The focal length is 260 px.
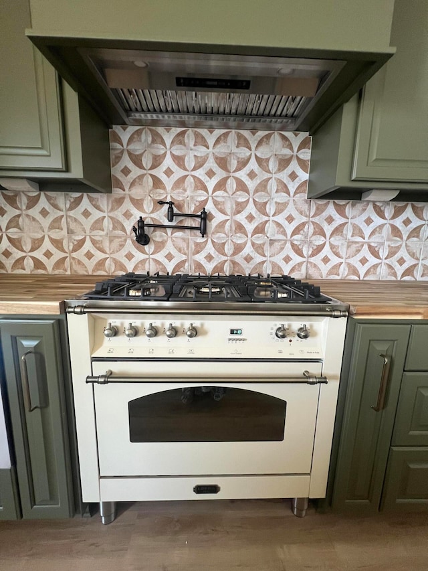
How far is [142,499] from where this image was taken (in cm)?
103

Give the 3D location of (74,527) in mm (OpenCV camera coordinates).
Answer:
(-572, 993, 1068)

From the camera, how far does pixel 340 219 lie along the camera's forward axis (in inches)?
57.0

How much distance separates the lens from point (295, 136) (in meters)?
1.37

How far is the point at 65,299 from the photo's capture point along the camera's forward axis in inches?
34.9

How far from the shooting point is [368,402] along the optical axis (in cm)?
99

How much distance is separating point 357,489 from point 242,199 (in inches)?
55.6

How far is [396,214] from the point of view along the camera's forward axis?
1.45m

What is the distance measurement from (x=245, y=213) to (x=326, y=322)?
75 cm

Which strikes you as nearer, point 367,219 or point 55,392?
point 55,392

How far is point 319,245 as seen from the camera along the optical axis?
1466 millimetres

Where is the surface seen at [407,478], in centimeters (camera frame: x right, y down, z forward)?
(79, 78, 106)

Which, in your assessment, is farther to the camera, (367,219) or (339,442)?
(367,219)

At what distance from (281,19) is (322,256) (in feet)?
3.36

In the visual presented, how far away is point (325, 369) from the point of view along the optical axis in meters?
0.97

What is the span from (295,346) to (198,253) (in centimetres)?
74

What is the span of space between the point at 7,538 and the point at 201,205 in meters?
1.66

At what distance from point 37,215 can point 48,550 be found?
1.46 m

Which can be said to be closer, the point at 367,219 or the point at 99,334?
the point at 99,334

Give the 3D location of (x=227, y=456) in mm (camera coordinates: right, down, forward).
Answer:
(54, 673, 1023)

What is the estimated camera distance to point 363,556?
1.00 meters
